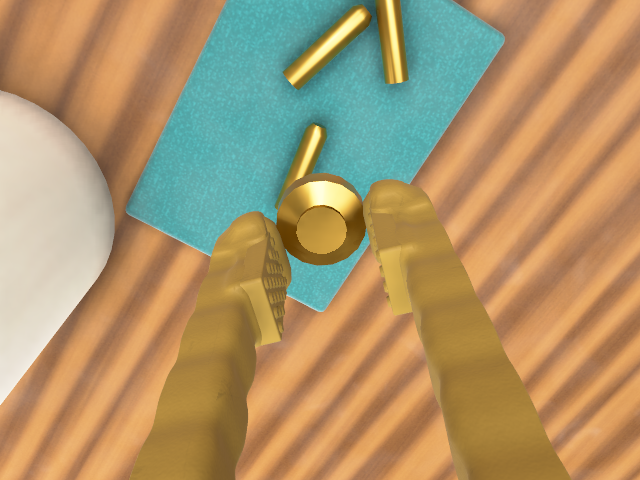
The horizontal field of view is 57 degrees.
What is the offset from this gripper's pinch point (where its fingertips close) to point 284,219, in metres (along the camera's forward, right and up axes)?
(-0.006, -0.012, 0.006)

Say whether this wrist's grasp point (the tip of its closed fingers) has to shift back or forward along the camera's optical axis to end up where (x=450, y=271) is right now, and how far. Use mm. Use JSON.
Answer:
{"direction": "back", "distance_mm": 53}

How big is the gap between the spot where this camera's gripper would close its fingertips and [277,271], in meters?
0.02

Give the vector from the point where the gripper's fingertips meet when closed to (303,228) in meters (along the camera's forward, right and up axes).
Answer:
(-0.009, -0.006, 0.003)

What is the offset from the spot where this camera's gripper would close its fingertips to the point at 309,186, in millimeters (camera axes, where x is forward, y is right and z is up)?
(-9, -5, 15)

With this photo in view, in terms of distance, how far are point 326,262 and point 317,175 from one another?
2.5 centimetres

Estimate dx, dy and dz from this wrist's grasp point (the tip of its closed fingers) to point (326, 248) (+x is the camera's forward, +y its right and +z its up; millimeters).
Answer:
(-7, 0, -2)

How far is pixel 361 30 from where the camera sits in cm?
37.2

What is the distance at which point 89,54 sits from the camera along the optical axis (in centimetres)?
39.8

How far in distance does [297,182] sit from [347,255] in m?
0.03

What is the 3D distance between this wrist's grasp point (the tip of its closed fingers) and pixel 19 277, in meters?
0.20

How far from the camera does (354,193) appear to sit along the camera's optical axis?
0.17 meters

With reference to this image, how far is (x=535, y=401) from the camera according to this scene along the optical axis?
1.672ft

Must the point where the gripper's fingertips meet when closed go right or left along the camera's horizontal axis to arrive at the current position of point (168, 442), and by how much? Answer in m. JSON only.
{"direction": "left", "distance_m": 0.026}

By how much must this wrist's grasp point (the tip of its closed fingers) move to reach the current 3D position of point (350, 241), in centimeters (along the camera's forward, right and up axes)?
(-0.4, 0.7, -0.1)

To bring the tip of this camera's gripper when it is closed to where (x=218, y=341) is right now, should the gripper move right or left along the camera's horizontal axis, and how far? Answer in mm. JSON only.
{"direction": "left", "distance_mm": 22}

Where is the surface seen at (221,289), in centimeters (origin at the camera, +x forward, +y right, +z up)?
(14.1, -2.3, -1.2)

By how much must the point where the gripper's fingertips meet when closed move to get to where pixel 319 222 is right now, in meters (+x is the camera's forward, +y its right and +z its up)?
(-0.010, -0.002, 0.005)

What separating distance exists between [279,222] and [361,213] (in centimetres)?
2.3

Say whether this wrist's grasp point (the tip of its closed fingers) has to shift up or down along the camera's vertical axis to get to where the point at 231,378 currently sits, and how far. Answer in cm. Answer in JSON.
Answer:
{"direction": "down", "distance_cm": 2.6}
